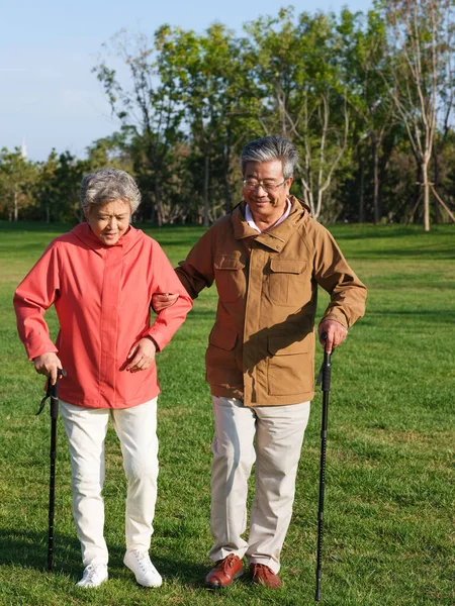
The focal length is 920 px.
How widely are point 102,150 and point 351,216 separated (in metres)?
17.3

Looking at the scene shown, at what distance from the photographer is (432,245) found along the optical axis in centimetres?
3509

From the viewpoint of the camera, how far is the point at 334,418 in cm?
771

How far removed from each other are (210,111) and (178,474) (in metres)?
48.0

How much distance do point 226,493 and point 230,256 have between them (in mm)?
1101

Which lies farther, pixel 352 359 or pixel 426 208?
pixel 426 208

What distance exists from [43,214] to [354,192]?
2437 cm

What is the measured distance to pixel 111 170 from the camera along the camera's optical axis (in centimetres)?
410

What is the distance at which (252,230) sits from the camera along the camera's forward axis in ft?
14.0

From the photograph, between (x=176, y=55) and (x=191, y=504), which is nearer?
(x=191, y=504)

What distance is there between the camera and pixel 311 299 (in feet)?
14.3

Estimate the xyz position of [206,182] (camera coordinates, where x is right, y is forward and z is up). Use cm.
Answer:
(-121, 5378, 705)

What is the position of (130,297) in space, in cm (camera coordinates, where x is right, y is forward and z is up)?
(-43, 412, 2)

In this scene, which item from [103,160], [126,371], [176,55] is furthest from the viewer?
[103,160]

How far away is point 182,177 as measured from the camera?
61.5 m

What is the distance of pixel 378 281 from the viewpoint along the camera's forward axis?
22.9 m

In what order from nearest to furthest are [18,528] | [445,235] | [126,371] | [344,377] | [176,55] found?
[126,371] → [18,528] → [344,377] → [445,235] → [176,55]

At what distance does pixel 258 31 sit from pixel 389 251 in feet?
62.3

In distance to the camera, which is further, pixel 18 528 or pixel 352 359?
pixel 352 359

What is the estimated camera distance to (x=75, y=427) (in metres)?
4.13

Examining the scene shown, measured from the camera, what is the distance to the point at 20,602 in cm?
401

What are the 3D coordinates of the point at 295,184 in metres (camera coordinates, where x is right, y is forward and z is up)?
(4.20, 56.75, 7.32)

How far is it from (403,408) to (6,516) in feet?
13.4
